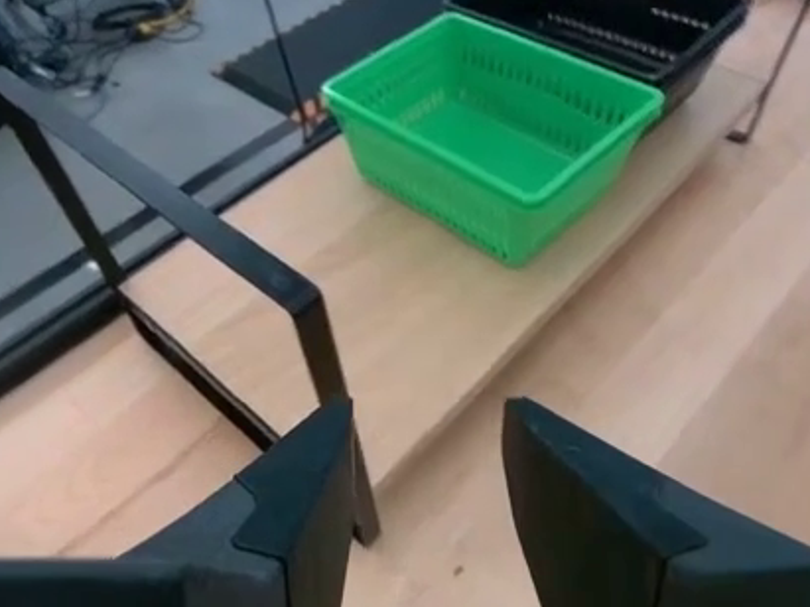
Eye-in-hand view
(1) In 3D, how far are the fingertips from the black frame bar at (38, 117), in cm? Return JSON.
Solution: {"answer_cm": 21.5}
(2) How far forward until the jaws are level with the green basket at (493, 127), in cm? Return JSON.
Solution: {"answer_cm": 34.0}
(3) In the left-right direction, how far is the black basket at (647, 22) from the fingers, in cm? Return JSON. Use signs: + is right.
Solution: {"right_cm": 17.7}
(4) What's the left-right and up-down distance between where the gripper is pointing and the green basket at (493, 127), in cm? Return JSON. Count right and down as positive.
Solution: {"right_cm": 7.0, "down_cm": -3.3}
